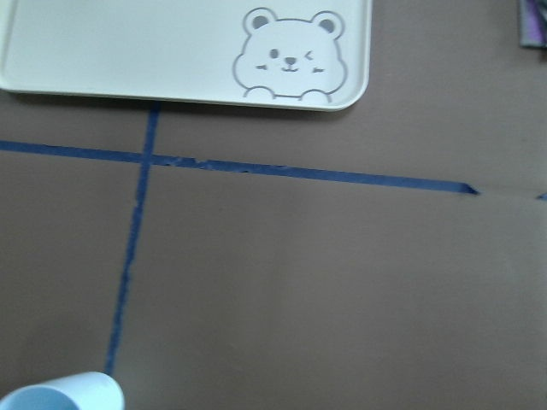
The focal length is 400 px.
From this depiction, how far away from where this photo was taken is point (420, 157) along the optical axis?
1.251 ft

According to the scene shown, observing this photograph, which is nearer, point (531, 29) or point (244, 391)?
point (244, 391)

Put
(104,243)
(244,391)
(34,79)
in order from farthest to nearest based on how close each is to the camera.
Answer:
(34,79), (104,243), (244,391)

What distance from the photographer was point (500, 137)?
1.257 feet

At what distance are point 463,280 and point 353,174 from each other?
140 millimetres

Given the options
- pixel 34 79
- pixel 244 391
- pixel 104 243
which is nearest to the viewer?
pixel 244 391

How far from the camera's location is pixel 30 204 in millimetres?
381

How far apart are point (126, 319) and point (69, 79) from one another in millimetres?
246

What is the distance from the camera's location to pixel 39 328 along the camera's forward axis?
362mm

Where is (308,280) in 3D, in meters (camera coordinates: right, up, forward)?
(0.032, -0.071, 0.365)

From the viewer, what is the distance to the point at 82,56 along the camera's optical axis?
403 mm

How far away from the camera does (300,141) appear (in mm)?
386

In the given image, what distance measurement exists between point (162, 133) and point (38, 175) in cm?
12.7

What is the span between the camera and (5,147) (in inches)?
15.35

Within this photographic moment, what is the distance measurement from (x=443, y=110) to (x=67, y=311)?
40.6 cm

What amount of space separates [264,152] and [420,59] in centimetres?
18.4

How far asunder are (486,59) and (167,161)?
33.4 centimetres

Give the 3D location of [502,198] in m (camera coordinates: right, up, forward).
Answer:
(0.216, 0.005, 0.374)

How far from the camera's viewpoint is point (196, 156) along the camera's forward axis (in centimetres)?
38.5

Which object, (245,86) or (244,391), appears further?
(245,86)

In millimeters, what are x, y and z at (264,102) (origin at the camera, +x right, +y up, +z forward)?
(-10, 99, 386)

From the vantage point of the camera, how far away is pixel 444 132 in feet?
1.263
